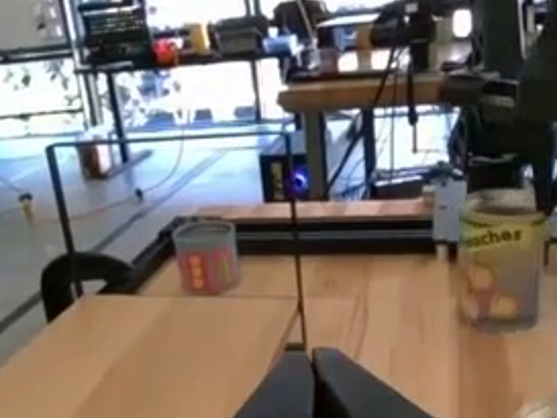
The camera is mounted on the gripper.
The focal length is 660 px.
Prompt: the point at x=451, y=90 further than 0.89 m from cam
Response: No

